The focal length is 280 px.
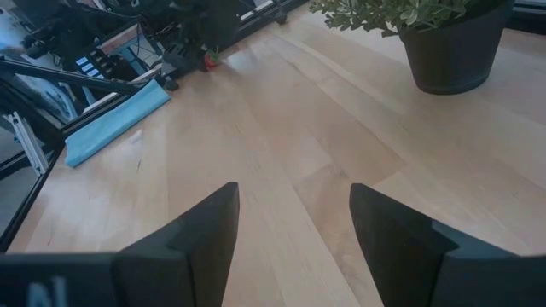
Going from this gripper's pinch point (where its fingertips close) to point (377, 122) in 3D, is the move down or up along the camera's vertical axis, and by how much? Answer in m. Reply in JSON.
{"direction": "up", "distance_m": 0.048}

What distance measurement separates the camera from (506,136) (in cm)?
21.1

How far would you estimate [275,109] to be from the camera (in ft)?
1.225

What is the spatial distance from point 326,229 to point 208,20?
43.2 centimetres

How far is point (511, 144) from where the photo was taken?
204 mm

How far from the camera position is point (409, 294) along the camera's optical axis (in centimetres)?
6.9

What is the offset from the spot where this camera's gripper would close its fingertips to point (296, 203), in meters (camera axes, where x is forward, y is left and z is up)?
(0.139, -0.012, -0.028)

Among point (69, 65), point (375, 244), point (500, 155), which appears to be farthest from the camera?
point (69, 65)

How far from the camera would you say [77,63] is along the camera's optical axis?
1.712 meters

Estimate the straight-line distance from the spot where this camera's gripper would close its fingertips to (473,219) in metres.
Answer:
0.144

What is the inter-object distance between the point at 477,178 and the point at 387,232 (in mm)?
166

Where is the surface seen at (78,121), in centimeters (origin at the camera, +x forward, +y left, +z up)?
(64.3, 45.7, 7.0)

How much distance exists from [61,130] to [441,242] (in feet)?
2.596

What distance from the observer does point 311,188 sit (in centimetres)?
25.4

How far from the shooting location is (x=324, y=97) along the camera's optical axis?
34.5 cm

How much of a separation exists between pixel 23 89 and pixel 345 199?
71.4cm

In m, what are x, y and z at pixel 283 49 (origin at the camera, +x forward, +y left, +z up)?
(0.505, -0.022, 0.187)

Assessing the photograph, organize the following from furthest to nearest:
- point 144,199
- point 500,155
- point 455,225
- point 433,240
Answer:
point 144,199
point 500,155
point 455,225
point 433,240

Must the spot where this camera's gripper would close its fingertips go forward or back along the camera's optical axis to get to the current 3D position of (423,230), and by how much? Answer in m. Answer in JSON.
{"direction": "back", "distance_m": 0.042}

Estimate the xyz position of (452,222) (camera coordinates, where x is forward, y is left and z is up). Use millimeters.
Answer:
(183, -122, -48)

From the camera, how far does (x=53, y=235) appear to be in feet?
1.254

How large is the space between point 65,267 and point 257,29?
0.689 meters

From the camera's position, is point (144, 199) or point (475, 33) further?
point (144, 199)

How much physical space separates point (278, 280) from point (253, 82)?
0.336 meters

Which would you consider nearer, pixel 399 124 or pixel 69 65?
pixel 399 124

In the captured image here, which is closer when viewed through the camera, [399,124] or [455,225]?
[455,225]

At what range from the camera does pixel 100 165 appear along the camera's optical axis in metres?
0.482
